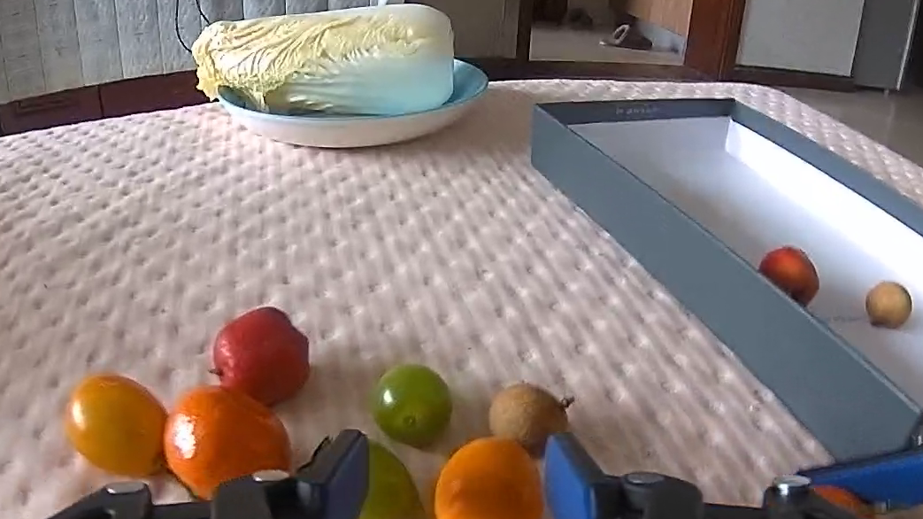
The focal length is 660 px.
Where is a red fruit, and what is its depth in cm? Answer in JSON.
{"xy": [261, 354], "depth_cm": 21.8}
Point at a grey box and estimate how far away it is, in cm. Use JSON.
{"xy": [856, 386], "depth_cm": 19.9}
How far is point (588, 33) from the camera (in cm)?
318.3
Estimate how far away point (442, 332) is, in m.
0.271
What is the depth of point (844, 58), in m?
2.712
